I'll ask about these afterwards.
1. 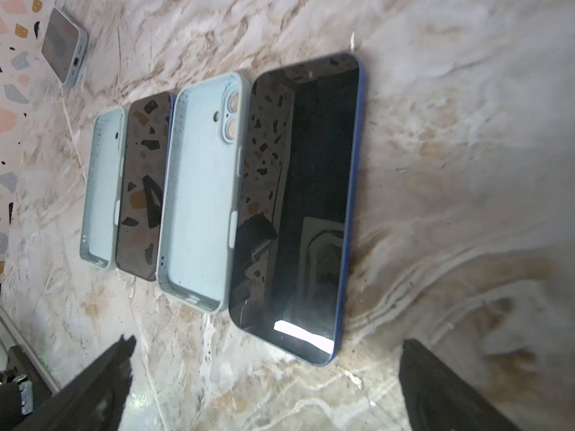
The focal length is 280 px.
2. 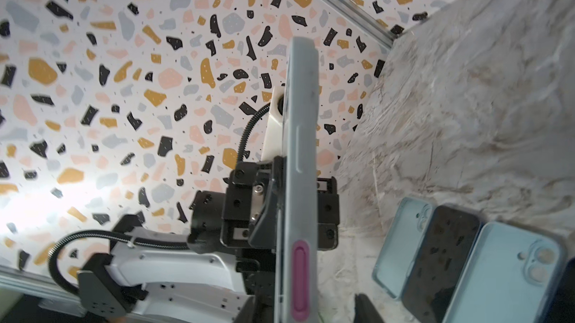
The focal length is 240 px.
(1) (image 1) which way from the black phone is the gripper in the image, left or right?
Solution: Right.
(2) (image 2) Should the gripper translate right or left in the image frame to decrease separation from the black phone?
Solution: Right.
